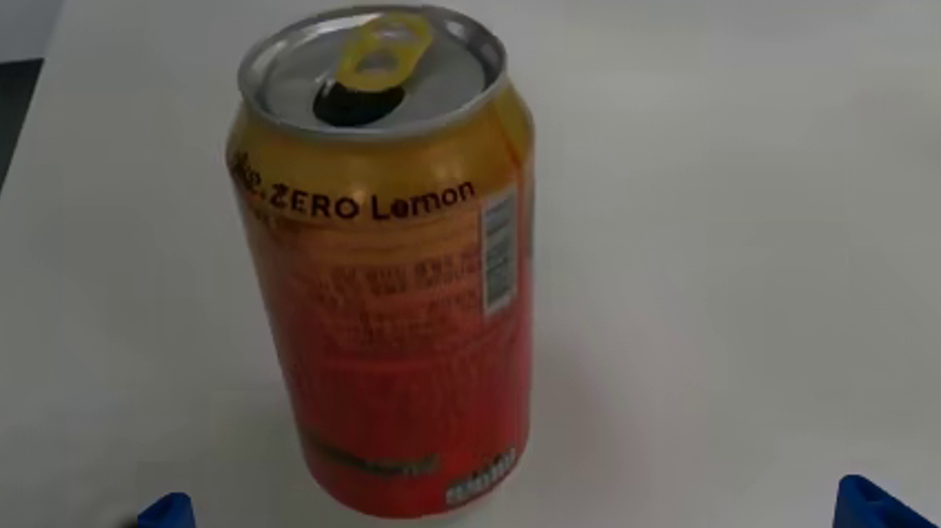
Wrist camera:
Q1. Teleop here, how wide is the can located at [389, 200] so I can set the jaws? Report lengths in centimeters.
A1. 6.0 cm

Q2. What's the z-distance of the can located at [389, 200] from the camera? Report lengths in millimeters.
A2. 163 mm

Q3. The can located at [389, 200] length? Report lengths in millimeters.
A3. 127 mm

